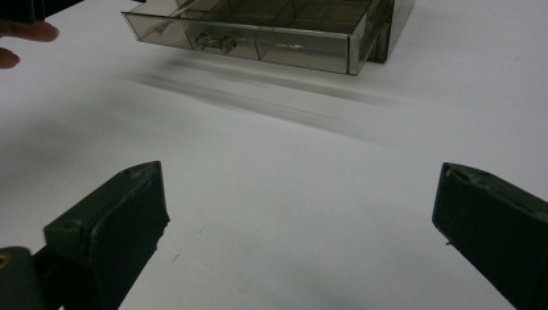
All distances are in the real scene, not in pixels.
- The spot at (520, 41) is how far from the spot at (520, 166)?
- 152 mm.
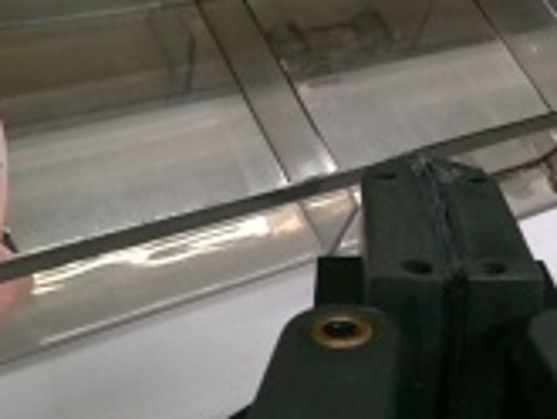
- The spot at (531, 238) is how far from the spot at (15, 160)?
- 129 mm.
